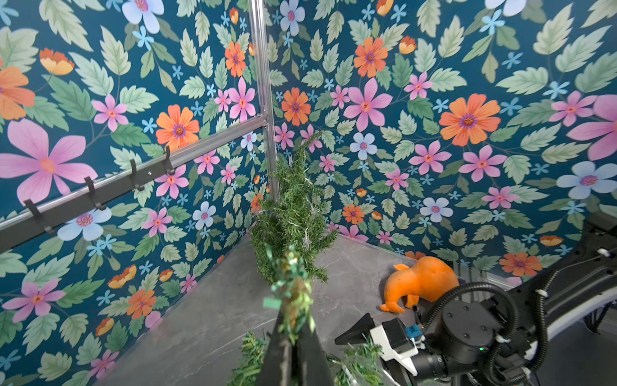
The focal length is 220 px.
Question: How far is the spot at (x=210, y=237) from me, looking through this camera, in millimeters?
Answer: Maybe 752 millimeters.

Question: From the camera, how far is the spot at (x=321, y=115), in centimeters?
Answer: 74.5 centimeters or so.

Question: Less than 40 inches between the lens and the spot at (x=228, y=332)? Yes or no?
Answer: yes

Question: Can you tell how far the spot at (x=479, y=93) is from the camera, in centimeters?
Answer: I'd say 51.4 centimeters.

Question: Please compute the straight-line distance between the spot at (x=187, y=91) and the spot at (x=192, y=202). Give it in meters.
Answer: About 0.289 meters.

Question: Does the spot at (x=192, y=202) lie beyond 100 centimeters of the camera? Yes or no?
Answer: no

